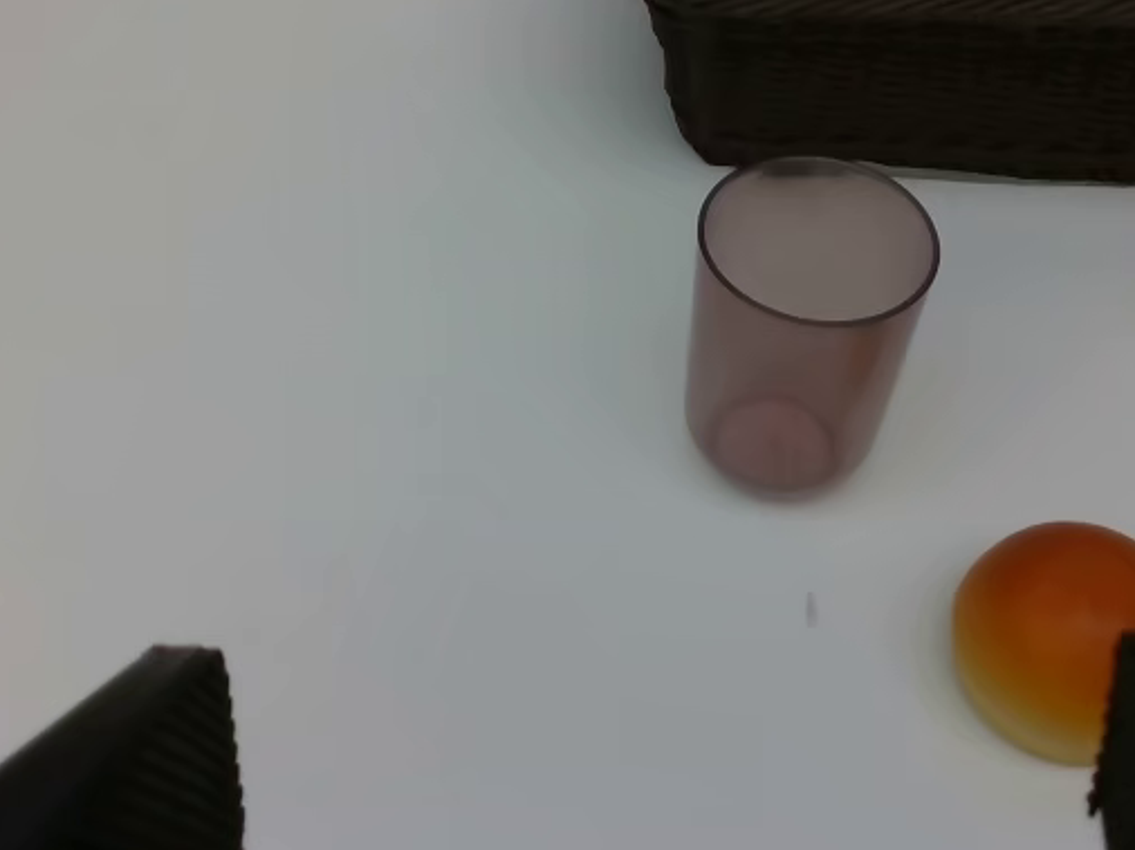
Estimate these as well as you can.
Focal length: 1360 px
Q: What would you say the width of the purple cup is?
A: 6.5 centimeters
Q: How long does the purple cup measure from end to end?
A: 11.2 centimeters
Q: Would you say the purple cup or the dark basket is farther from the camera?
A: The dark basket
